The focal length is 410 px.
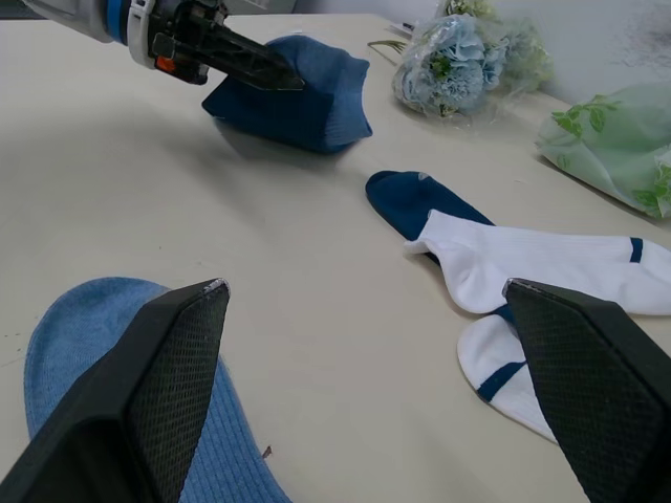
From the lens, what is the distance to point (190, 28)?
0.28 m

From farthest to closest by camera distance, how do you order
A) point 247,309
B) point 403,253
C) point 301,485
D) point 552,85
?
point 552,85, point 403,253, point 247,309, point 301,485

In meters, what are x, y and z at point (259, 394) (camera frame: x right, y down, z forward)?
(-0.036, 0.071, 0.200)

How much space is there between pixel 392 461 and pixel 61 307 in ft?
0.59

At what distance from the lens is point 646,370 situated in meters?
0.06

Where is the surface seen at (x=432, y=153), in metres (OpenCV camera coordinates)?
(0.102, -0.098, 0.425)

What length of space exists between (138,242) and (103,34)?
0.516ft

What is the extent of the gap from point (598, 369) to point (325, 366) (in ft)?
0.54

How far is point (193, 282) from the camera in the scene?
246 mm

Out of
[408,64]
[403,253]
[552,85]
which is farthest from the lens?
[552,85]

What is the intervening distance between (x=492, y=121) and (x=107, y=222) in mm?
436

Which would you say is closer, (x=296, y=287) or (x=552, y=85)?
(x=296, y=287)

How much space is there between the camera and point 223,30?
29.3 centimetres

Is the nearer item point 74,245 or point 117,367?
point 117,367

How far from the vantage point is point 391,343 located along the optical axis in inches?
9.31

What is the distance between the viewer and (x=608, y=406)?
0.07 meters

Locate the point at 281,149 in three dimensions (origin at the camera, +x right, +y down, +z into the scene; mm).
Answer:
(-49, -92, 384)

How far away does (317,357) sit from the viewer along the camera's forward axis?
0.22 m

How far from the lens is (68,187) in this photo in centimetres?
29.8

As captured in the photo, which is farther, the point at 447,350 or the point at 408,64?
the point at 408,64

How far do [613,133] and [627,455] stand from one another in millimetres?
439

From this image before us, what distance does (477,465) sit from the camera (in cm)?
19.0

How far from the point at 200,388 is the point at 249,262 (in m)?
0.19
